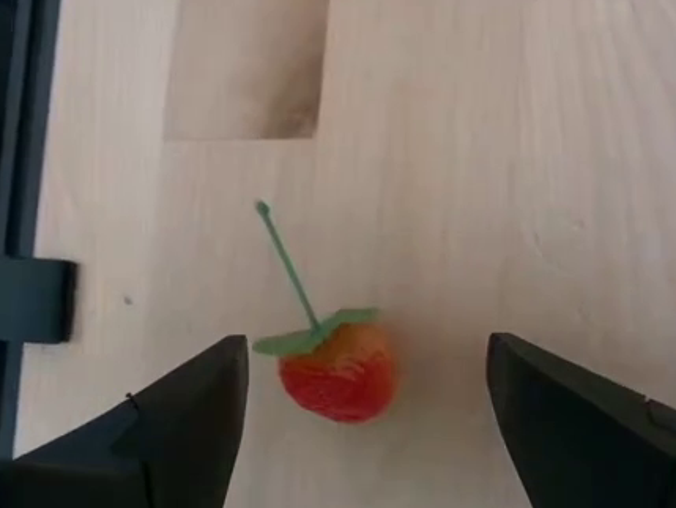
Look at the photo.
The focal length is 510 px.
measured depth of pixel 287,328 (centimetres):
13
distance from pixel 96,158 to pixel 101,248 (centimetres):
3
pixel 314,344 z-depth (centimetres):
11
dist pixel 287,328 to pixel 339,130 (centimetres):
5
closest to lens, pixel 489,171 or pixel 101,248:
pixel 489,171
measured depth of pixel 339,130 (centimetres):
13
distance pixel 489,171 to pixel 314,344 (centimetres):
6
depth to pixel 375,374 (centimetres):
11
